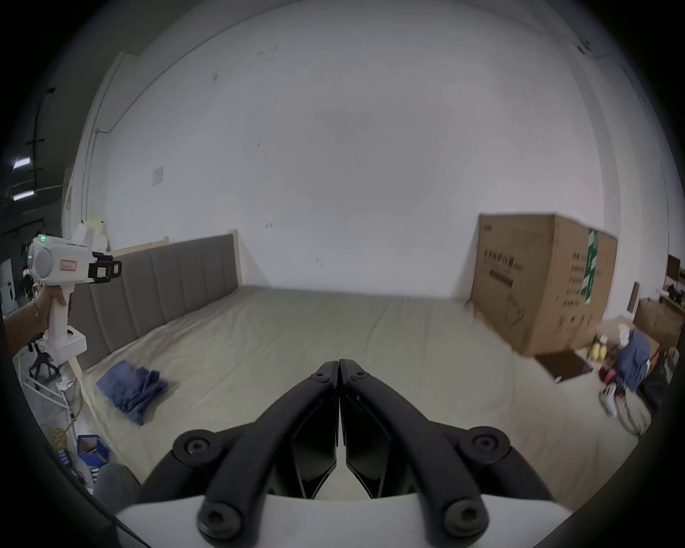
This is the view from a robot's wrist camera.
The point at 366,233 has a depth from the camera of 110 cm.
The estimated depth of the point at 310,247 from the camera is 118 cm.
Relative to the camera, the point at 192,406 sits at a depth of 34 cm.
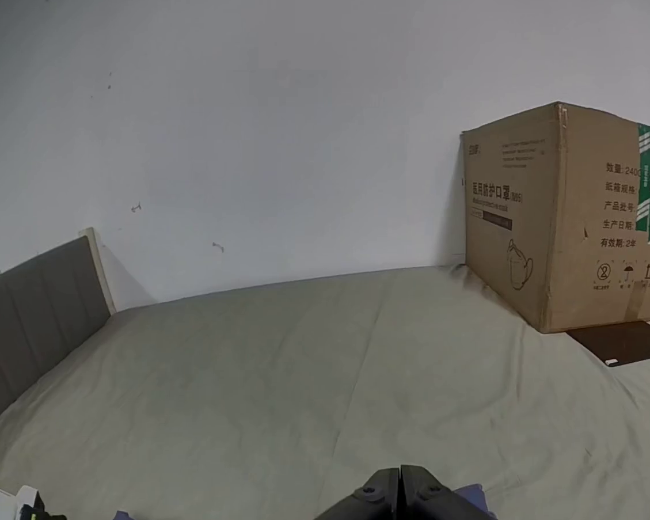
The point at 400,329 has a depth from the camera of 71 cm.
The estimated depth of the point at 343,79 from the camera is 106 cm.
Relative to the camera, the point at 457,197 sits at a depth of 112 cm.
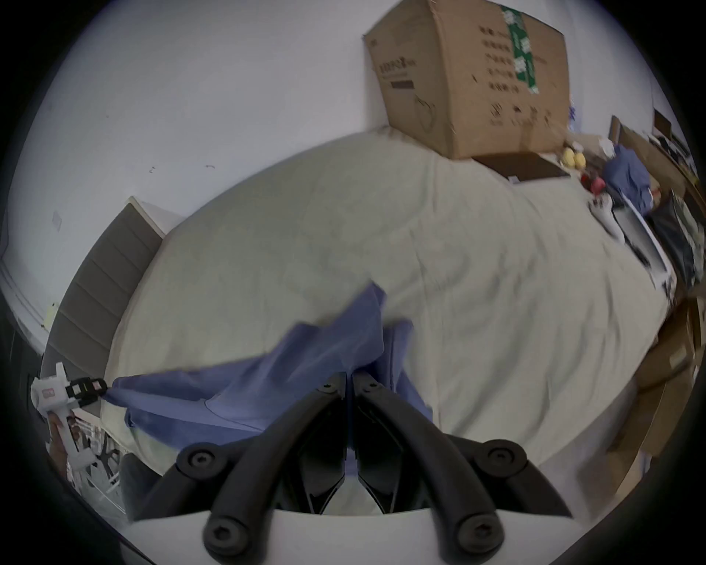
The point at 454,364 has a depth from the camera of 20 cm.
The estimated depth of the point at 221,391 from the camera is 24 cm.
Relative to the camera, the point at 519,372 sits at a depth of 16 cm.
